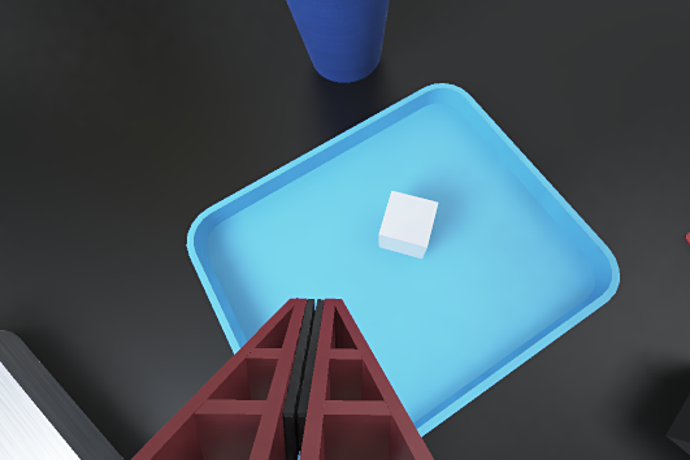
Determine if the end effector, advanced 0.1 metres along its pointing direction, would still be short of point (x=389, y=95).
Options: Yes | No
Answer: Yes
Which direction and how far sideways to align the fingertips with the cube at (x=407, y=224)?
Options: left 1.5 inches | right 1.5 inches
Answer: right 1.5 inches
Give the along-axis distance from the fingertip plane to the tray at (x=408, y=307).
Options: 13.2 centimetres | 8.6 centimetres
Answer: 8.6 centimetres
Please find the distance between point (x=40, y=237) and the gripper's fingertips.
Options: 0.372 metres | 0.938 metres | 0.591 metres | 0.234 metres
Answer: 0.234 metres
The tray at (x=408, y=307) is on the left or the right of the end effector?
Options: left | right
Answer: right
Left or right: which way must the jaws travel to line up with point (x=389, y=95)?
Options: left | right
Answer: right
